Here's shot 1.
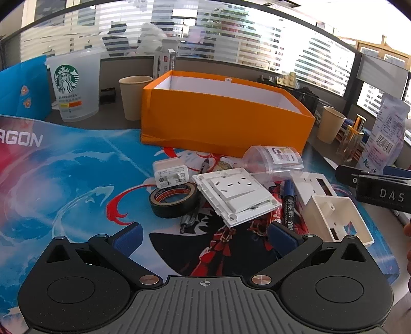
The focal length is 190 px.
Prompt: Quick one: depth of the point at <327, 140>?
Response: 46.3 centimeters

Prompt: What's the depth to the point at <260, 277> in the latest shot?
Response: 6.1 centimeters

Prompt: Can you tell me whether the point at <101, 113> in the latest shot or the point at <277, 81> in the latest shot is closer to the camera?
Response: the point at <101, 113> in the latest shot

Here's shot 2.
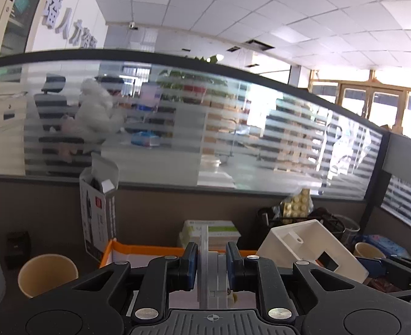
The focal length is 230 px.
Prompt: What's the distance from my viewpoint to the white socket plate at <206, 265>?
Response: 11.2 centimeters

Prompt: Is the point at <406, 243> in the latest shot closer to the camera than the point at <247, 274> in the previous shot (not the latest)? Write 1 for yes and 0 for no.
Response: 0

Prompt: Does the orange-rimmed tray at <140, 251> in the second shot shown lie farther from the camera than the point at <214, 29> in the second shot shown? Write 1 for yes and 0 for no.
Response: 0

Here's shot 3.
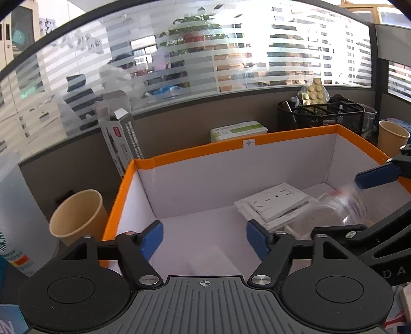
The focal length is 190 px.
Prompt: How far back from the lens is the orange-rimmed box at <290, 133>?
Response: 22.0 centimeters

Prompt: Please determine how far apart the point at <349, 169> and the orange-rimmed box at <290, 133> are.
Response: 10.2 centimeters

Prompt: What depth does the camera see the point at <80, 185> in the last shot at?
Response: 34.3 centimeters

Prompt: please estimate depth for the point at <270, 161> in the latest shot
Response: 24.0 centimeters

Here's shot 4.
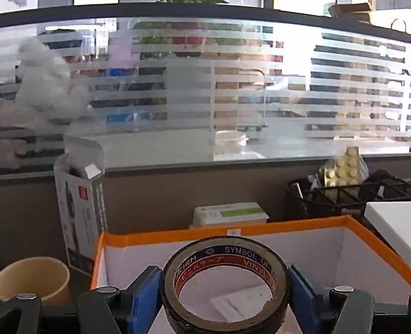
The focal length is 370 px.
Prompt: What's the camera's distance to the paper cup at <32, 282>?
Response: 33.2 centimeters

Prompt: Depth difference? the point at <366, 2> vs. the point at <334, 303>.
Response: 486.4 centimeters

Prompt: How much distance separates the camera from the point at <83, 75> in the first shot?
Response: 32.1 centimeters

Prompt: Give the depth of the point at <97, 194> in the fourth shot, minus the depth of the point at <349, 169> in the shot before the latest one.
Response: 20.3 centimeters

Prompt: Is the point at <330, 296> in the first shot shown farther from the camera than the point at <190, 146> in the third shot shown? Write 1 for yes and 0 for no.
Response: 0

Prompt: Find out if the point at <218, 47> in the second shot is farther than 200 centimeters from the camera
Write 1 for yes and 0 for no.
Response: 1

